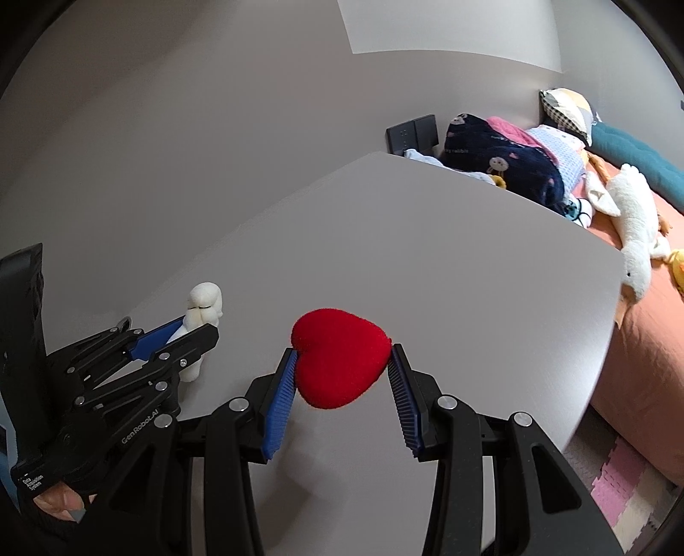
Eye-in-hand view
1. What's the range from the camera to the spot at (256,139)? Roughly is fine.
35 cm
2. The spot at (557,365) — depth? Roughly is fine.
16 cm
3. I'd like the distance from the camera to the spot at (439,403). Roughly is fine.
7 cm
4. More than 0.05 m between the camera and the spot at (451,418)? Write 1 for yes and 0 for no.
1
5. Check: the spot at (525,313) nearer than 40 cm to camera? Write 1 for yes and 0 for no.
1
